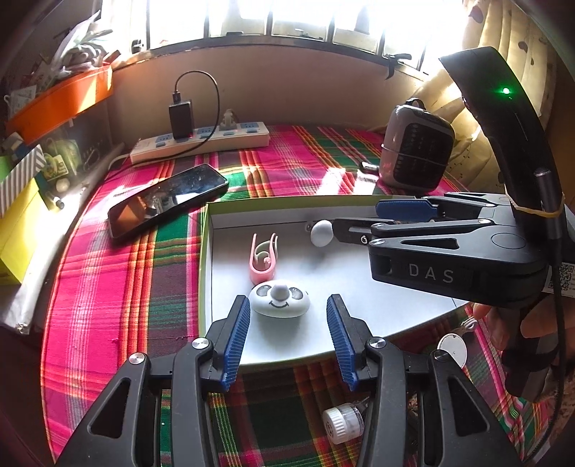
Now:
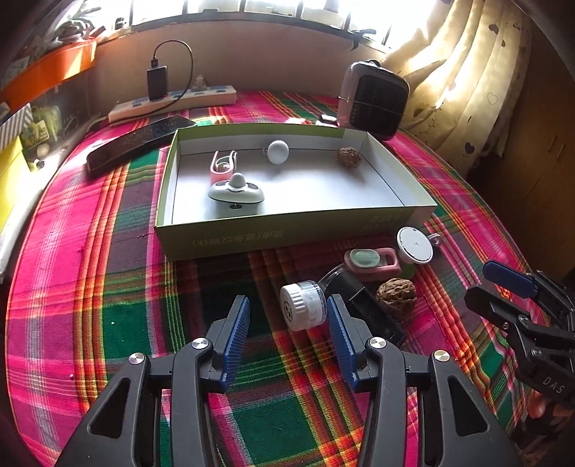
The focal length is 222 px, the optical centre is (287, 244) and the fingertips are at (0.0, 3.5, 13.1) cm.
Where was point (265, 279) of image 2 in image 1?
[309, 394]
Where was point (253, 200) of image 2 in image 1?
[298, 314]
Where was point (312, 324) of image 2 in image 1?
[349, 438]
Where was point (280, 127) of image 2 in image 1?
[322, 199]
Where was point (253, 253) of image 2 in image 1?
[298, 367]
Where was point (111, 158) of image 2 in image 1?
[135, 224]
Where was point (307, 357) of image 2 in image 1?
[340, 456]
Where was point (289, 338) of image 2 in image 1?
[327, 443]
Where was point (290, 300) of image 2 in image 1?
[332, 424]
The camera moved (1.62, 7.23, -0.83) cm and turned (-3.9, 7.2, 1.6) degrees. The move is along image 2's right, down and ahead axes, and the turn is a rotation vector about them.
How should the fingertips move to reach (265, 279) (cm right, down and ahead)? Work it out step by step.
Same point in image 1: (309, 394)
Lens distortion: too large to triangulate
Depth by eye: about 14.6 cm
Right of the camera = (x - centre x) * depth / focal length = (265 - 287) * 14.6 / 222 = -1.4 cm
Down from the camera = (y - centre y) * depth / focal length = (279 - 244) * 14.6 / 222 = 2.3 cm
From the fingertips = (right, down, depth) - fingertips = (-1.4, 2.3, 14.6) - (0.0, 3.5, 13.1) = (-1.4, -1.2, 1.5) cm
Between the fingers? no
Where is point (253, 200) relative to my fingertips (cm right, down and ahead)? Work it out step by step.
Same point in image 1: (298, 314)
Lens distortion: small
With the camera's turn undone = (298, 314) rotated by (3.9, -7.2, -1.6) degrees = (272, 298)
Parallax in y = 298 - 200 = 98 px
Pixels from centre = 298 - 244 = 54 px
Depth = (focal length * move down - pixels from centre * move ahead) / parallax = (222 * 7.23 - 54 * (-0.83)) / 98 = (1605.06 - (-44.82)) / 98 = 1649.88 / 98 = 16.8 cm
Right of the camera = (x - centre x) * depth / focal length = (253 - 287) * 16.8 / 222 = -2.6 cm
Down from the camera = (y - centre y) * depth / focal length = (200 - 244) * 16.8 / 222 = -3.3 cm
From the fingertips = (right, down, depth) - fingertips = (-2.6, -3.3, 16.8) - (0.0, 3.5, 13.1) = (-2.6, -6.8, 3.7) cm
Between the fingers? no
